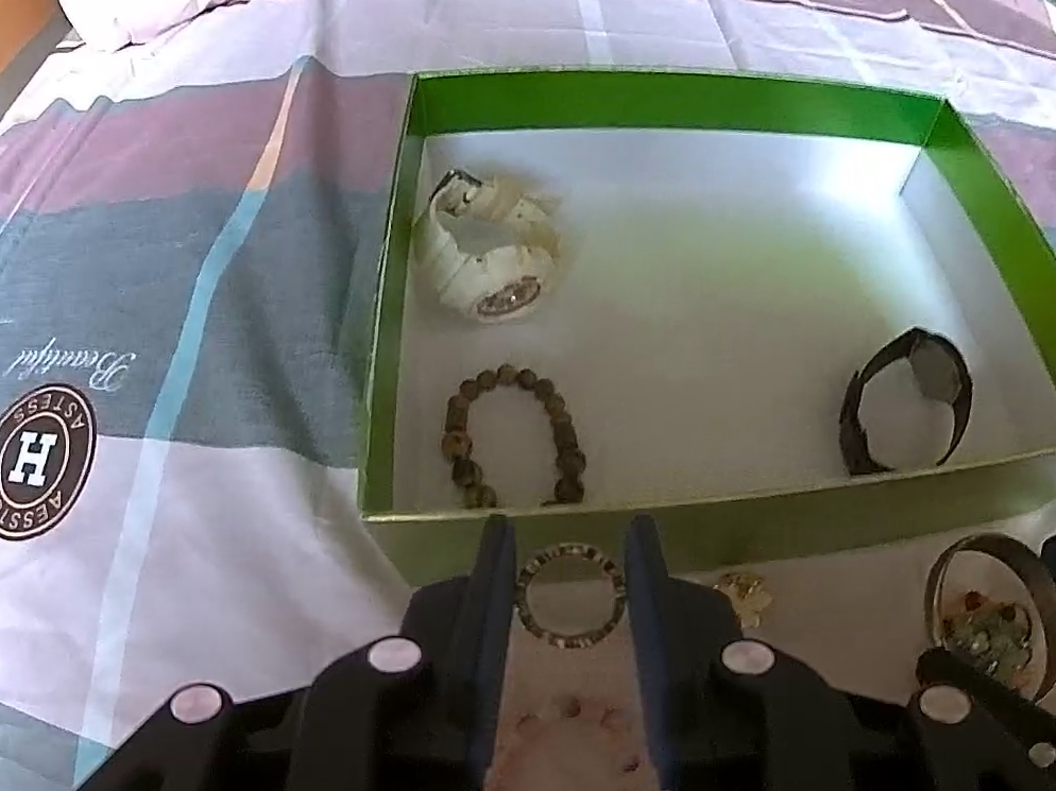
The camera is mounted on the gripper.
Imagine wiping the image blank with a sideways stroke beginning at the left border. Does the green box located at (822,515) vanish ahead of the centre point? -> no
If the photo were rotated 360 degrees, which side would the green box located at (822,515) end up on, left or right? -> right
